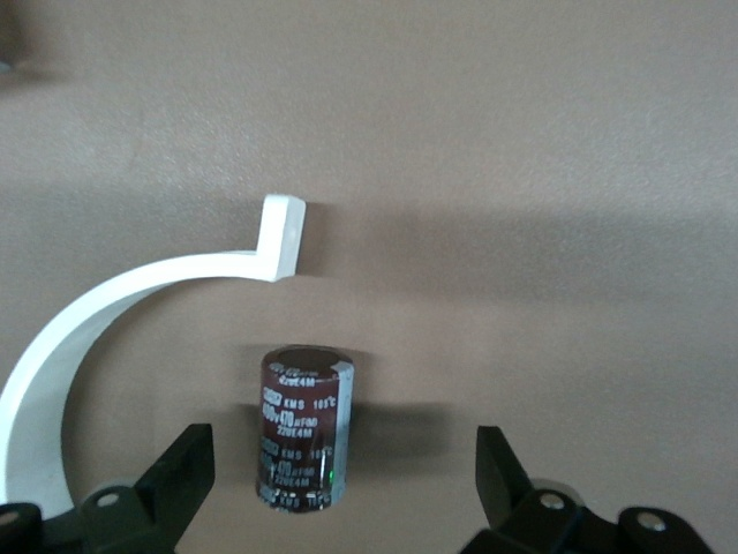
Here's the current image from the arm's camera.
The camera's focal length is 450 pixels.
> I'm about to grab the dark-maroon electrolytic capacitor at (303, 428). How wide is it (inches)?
Probably around 1.1 in.
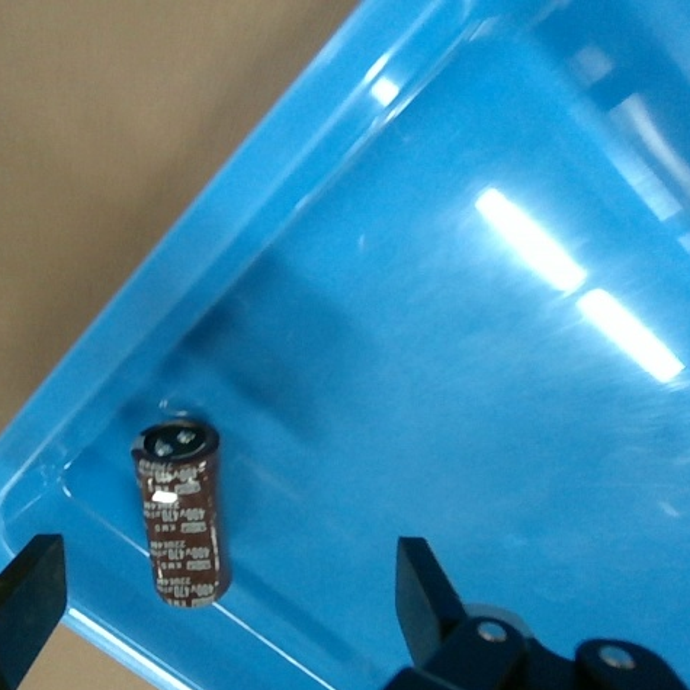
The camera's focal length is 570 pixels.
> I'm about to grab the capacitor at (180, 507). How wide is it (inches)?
Probably around 1.0 in.
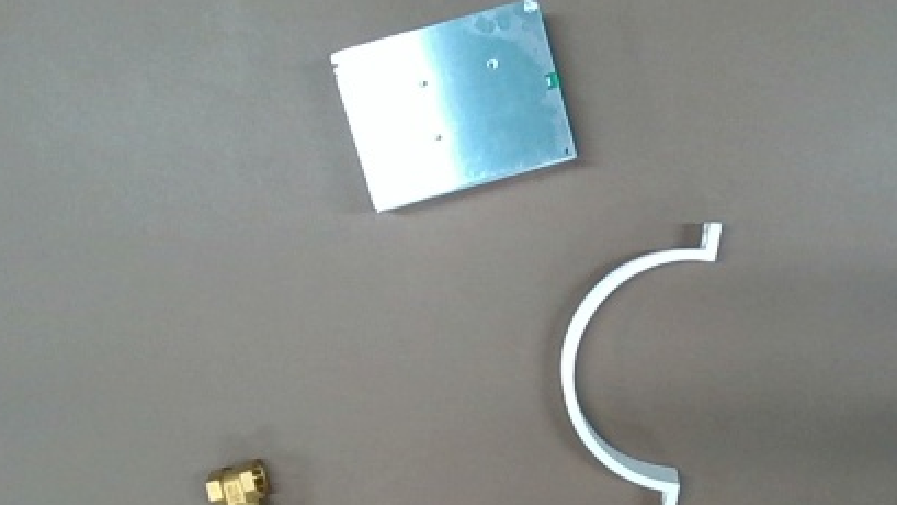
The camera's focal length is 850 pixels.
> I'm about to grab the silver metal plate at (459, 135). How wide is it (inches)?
Probably around 5.2 in.
